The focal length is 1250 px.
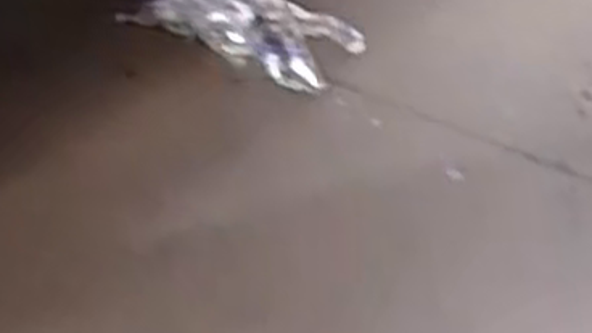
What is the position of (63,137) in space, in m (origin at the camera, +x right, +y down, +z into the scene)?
(-0.321, -0.040, 1.750)

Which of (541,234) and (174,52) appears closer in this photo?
(541,234)

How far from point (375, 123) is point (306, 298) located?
301mm

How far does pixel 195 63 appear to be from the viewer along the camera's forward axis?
1818 mm

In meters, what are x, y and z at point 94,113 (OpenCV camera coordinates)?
(-0.280, -0.074, 1.759)

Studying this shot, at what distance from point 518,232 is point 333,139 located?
0.299 meters

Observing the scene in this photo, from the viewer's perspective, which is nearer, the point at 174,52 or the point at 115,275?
the point at 115,275

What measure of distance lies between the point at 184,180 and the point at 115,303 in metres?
0.180

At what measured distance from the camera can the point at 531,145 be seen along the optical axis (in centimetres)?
184.6

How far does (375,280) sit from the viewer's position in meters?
1.639

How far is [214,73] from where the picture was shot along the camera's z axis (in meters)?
1.824

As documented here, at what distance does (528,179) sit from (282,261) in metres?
0.349

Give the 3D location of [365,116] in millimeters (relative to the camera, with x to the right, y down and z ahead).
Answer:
(100, -71, 1789)

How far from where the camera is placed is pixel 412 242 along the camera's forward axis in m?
1.677

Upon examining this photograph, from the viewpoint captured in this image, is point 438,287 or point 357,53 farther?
point 357,53

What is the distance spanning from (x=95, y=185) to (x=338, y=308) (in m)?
0.373

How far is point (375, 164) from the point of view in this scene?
1.756 m

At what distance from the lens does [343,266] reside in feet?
5.447

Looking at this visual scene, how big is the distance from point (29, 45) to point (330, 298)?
1.932 feet

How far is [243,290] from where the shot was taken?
1566mm

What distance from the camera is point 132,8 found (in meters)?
1.851
